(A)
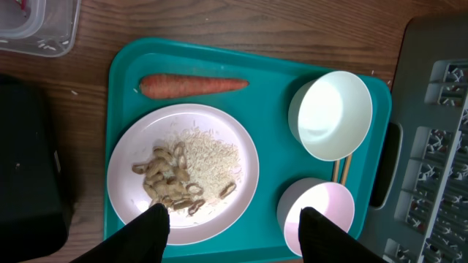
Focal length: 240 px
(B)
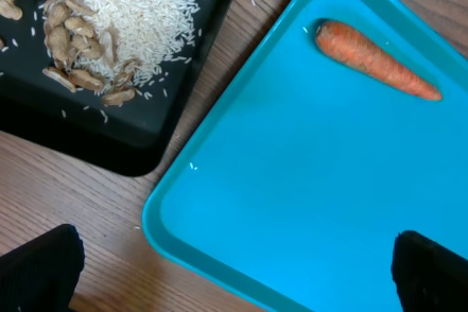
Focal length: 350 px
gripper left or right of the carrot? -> Left.
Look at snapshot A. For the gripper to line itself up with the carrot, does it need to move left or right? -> Left.
